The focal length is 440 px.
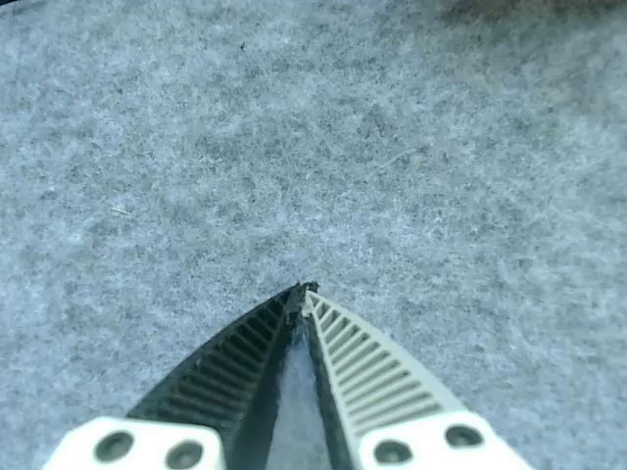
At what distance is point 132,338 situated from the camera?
0.140 m

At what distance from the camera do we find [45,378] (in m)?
0.143

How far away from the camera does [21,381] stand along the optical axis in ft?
0.473

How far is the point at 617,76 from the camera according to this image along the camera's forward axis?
4.87 inches

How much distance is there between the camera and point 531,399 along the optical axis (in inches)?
4.87

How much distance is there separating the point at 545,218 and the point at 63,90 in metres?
0.154

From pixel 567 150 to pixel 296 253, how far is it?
3.25 inches

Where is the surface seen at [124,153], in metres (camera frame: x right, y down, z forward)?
(-0.060, -0.026, 0.142)

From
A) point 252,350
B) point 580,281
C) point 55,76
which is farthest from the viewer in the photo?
point 55,76

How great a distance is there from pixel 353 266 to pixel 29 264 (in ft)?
0.345

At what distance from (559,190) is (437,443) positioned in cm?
8.6

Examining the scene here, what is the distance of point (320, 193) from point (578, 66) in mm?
81

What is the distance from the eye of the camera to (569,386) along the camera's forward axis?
0.402 ft

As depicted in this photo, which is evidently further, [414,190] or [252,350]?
[414,190]

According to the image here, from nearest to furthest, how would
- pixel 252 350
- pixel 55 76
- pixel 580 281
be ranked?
pixel 252 350 → pixel 580 281 → pixel 55 76

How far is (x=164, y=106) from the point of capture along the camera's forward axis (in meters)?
0.141

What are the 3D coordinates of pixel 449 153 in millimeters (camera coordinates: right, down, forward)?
(40, -24, 129)

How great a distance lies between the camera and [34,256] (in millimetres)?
145

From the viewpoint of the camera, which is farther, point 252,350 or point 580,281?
point 580,281

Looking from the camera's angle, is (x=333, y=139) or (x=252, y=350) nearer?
(x=252, y=350)

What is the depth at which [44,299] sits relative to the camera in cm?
14.4

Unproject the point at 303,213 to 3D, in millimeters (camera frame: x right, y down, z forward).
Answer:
(-3, -6, 134)

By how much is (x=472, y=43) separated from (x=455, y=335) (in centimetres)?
8.5
